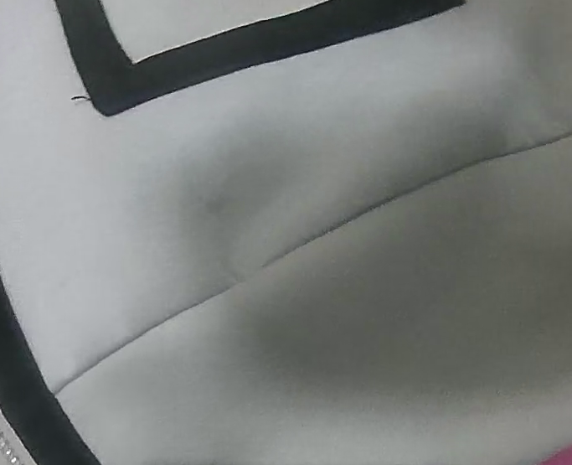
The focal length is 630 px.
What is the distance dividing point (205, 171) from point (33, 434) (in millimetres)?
82

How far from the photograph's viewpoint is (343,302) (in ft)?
0.52

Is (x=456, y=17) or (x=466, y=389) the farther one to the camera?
(x=456, y=17)

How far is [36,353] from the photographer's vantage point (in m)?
0.15

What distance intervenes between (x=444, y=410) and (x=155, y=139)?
0.11 meters

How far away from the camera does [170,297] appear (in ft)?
0.51

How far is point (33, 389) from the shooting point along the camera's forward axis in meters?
0.15

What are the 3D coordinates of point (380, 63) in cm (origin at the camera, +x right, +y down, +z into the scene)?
(2.8, -5.2, 18.4)

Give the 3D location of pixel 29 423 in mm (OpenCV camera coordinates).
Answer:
(-66, 46, 145)

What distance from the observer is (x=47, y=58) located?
184 millimetres

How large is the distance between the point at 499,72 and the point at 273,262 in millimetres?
95

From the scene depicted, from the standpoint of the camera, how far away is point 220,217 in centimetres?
16.5

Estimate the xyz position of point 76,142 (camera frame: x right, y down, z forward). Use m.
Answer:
(-0.059, -0.027, 0.172)

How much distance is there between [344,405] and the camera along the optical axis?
15.1 centimetres

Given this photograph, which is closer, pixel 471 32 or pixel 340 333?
pixel 340 333

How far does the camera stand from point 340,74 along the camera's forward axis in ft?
0.59

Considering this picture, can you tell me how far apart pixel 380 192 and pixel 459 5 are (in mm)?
79

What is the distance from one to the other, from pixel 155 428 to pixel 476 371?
0.08 metres

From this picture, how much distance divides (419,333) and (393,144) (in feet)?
0.17

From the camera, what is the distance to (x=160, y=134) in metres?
0.17
